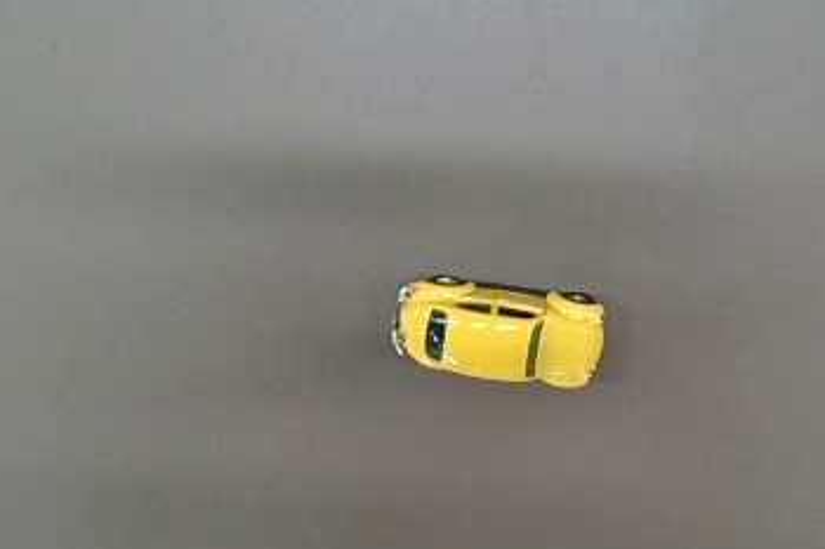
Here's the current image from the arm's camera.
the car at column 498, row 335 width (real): 5 centimetres
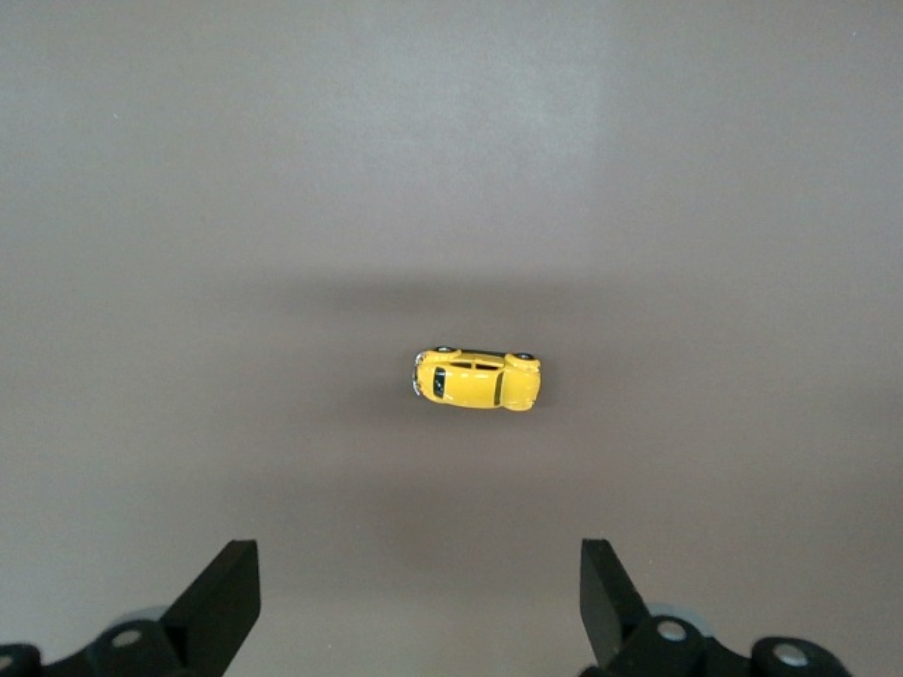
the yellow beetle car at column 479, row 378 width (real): 5 centimetres
